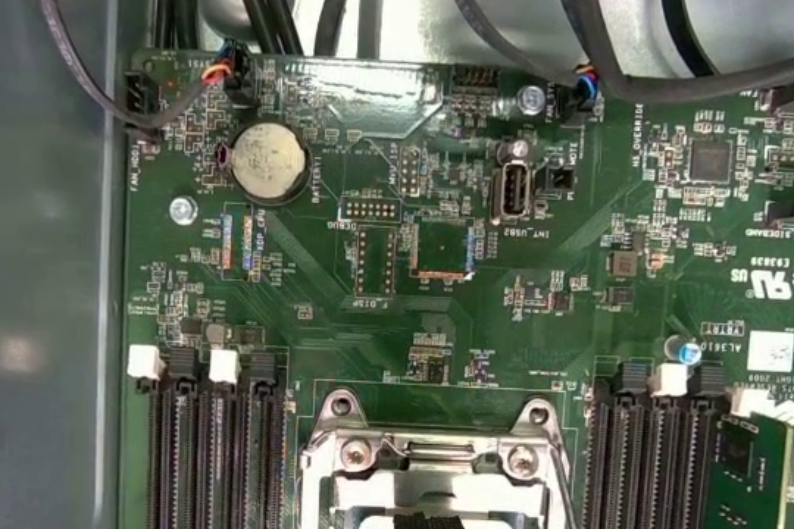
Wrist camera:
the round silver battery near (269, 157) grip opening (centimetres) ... 2
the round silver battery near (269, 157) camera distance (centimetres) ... 15
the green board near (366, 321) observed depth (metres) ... 0.16
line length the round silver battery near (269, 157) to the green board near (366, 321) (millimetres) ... 51
